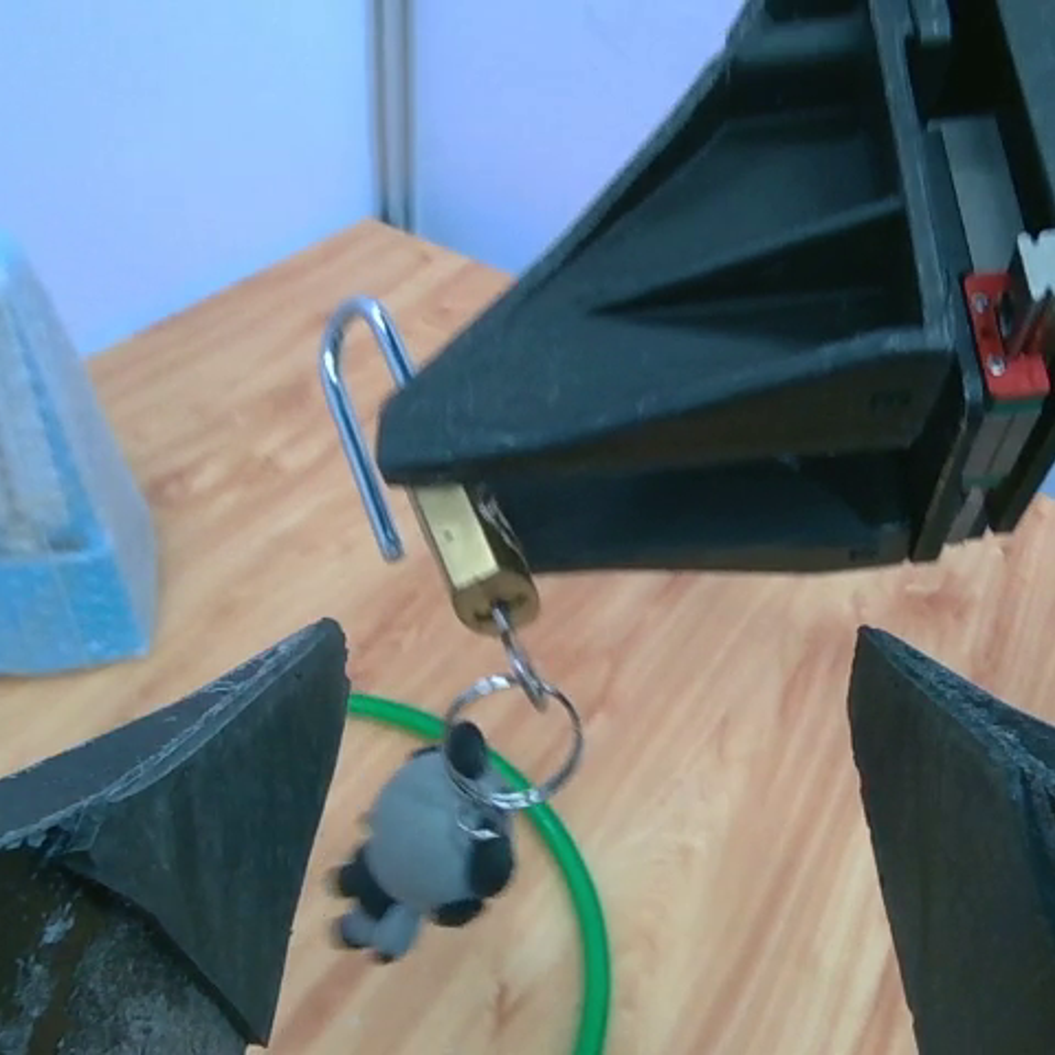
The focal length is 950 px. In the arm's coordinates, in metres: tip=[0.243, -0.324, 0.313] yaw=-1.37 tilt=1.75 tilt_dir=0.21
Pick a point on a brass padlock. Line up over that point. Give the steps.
Brass padlock: pixel (469, 537)
Spot straight below the gripper: below the image
Offset right in the image ≈ -0.021 m
Offset up in the image ≈ 0.003 m
Image right, in the arm's axes = (cos(yaw), sin(yaw)) = (cos(-1.37), sin(-1.37)) = (0.199, -0.980)
Image up, in the arm's axes = (-sin(yaw), cos(yaw)) = (0.980, 0.199)
Move = offset right × image right + offset up × image up = -0.021 × (0.199, -0.980) + 0.003 × (0.980, 0.199) = (-0.001, 0.021) m
Target = tip + move = (0.243, -0.324) + (-0.001, 0.021) = (0.242, -0.303) m
Distance to move = √((-0.001)² + 0.021²) = 0.021 m
Lined up to begin with (within 0.02 m)? 0.021 ≥ 0.02, so no
